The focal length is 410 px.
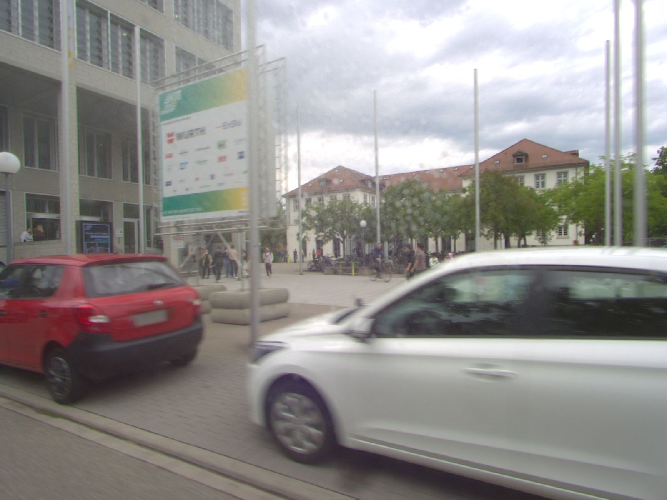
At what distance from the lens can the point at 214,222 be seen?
359 inches

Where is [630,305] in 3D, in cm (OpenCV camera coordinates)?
(225, 40, 306)

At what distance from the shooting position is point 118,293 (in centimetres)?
480

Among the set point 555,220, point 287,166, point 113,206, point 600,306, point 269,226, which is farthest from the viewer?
point 555,220

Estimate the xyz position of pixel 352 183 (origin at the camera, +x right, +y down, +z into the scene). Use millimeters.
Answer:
(3226, -10569, 67413)

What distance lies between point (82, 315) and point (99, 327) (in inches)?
8.5

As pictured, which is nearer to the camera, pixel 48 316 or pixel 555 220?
pixel 48 316

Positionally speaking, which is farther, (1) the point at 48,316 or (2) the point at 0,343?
(2) the point at 0,343

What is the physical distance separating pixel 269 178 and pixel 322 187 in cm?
6208

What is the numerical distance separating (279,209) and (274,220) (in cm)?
29

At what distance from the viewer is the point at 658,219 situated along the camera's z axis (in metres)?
21.5

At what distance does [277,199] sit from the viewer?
9.03 m

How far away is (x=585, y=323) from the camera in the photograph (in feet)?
10.3

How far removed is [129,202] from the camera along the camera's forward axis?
1073 inches

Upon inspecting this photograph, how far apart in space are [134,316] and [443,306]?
10.1ft

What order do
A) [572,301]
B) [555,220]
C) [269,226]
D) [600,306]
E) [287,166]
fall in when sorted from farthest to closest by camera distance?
[555,220] → [287,166] → [269,226] → [600,306] → [572,301]

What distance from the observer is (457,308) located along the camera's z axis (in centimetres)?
371

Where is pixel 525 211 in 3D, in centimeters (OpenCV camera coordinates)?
(1076, -208, 2272)

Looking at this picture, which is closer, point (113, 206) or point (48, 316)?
point (48, 316)

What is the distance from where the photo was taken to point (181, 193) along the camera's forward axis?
31.7 feet

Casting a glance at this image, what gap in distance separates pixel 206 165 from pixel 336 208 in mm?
19416

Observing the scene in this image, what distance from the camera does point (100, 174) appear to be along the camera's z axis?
103ft

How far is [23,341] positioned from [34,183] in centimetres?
2252
